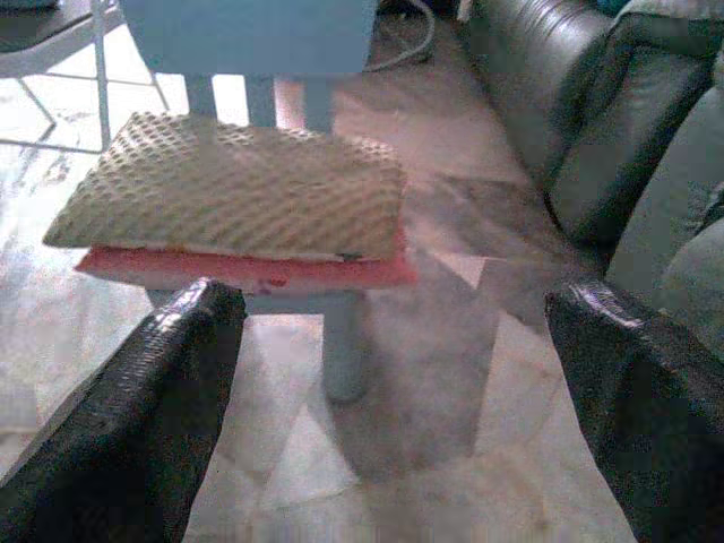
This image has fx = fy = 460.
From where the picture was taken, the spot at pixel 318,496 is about 71.0 cm away.
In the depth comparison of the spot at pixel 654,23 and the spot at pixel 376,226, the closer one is the spot at pixel 376,226.
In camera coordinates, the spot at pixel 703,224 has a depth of 67.4 cm.
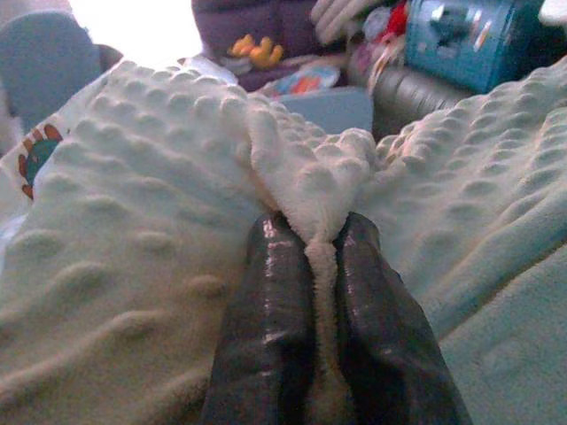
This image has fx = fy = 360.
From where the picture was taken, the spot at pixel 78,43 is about 93.4 cm away.
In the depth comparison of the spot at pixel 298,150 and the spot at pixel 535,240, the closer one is the spot at pixel 535,240.
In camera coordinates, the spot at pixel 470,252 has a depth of 9.4 cm.
